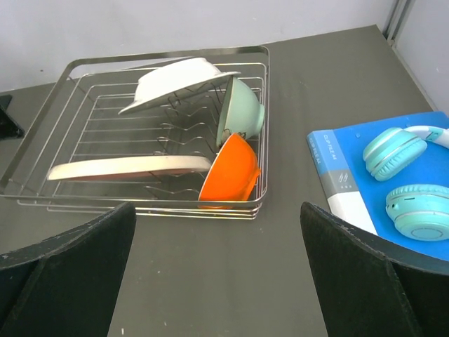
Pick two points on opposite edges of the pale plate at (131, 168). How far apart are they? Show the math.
Physical size ≈ 18.8 cm
Edges: (49, 173), (209, 161)
Size in pixels = √((209 − 49)² + (173 − 161)²) = 160 px
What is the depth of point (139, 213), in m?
0.470
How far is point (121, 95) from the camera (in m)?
0.642
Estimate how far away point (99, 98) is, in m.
0.648
